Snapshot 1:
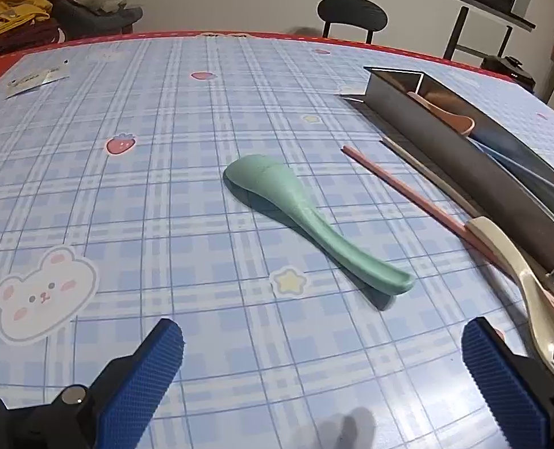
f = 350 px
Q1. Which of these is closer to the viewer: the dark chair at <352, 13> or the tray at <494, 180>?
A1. The tray.

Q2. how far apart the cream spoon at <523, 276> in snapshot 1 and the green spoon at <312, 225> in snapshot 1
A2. 140 mm.

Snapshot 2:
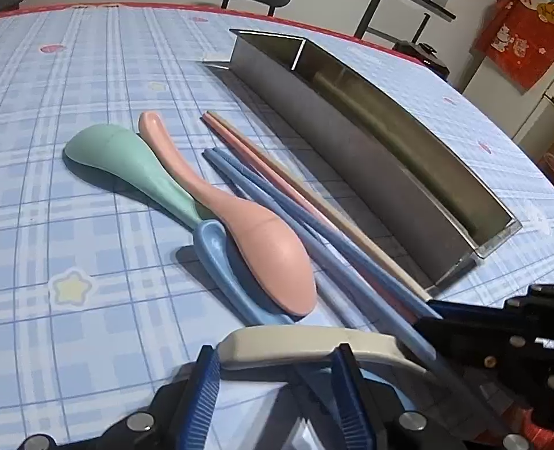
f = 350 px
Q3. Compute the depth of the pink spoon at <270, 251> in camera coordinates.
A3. 147 mm.

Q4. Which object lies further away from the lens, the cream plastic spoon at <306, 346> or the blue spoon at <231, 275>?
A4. The blue spoon.

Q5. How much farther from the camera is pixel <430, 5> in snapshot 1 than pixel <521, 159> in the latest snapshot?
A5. 682 mm.

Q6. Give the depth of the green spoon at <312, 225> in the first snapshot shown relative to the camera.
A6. 207 mm.

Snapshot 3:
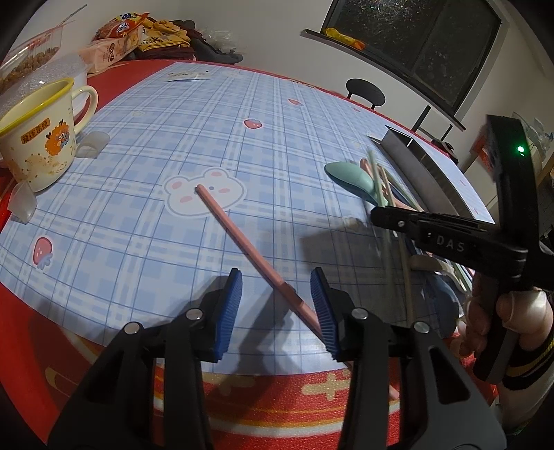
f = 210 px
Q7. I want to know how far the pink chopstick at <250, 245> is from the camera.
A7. 147 mm.

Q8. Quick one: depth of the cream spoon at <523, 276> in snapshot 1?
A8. 181 mm.

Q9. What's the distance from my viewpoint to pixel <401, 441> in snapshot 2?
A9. 67 mm.

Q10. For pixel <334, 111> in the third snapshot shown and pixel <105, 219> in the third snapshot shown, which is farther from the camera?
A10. Pixel <334, 111> in the third snapshot shown.

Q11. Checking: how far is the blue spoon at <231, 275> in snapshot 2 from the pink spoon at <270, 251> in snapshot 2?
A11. 19 mm.

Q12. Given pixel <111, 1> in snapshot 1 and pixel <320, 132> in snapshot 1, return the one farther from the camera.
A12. Pixel <111, 1> in snapshot 1.

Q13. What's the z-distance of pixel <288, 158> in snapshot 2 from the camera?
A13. 241 mm.

